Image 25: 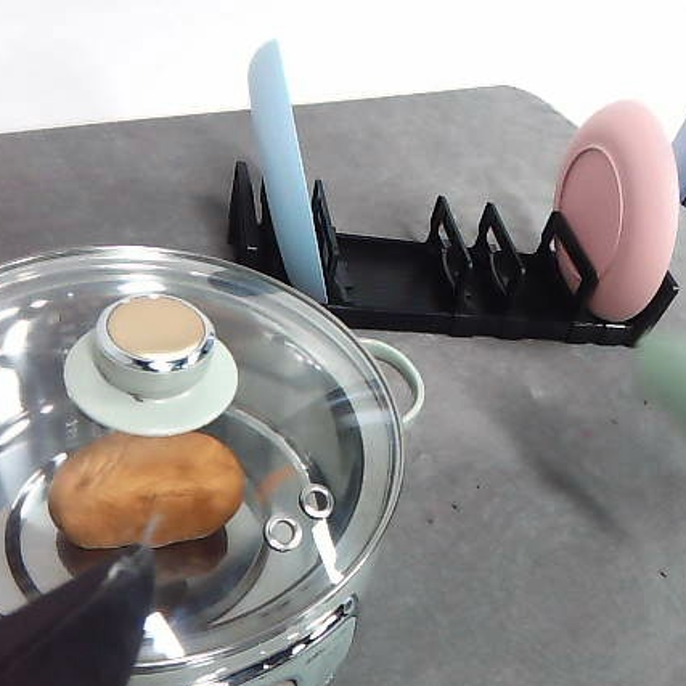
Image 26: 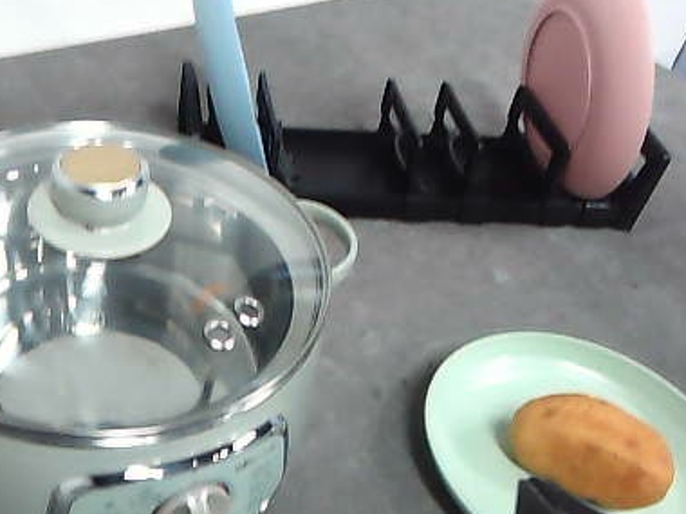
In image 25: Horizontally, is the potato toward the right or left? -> left
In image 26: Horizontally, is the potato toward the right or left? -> right
